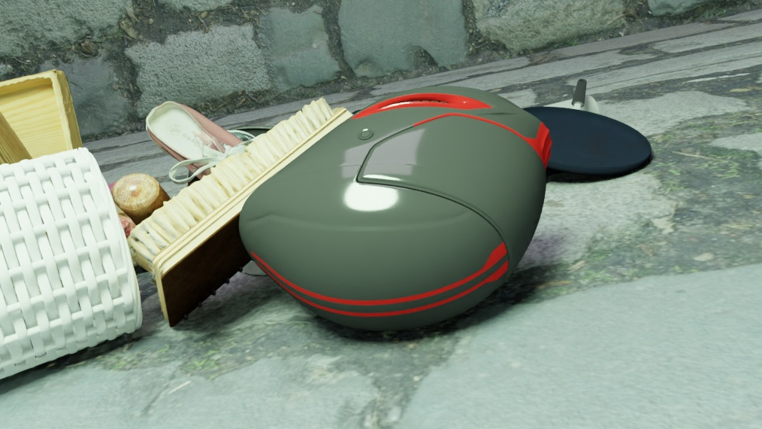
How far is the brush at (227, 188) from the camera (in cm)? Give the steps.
Opposite edges: (133, 261), (326, 102)
True size across the line of sight ≈ 25.4 cm
Size in the image = √((326 − 133)² + (261 − 102)²) = 250 px
Focal length ≈ 690 px
Depth = focal length × true size / size in the image = 690 × 25.4 / 250 = 70.1 cm
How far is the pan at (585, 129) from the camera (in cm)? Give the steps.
Opposite edges: (580, 78), (630, 173)
True size across the line of sight ≈ 15.1 cm
Size in the image = √((630 − 580)² + (173 − 78)²) = 107 px
Depth = focal length × true size / size in the image = 690 × 15.1 / 107 = 97.4 cm
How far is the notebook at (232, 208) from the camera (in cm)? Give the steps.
Opposite edges: (157, 286), (350, 117)
True size across the line of sight ≈ 24.2 cm
Size in the image = √((350 − 157)² + (286 − 117)²) = 257 px
Depth = focal length × true size / size in the image = 690 × 24.2 / 257 = 65.0 cm
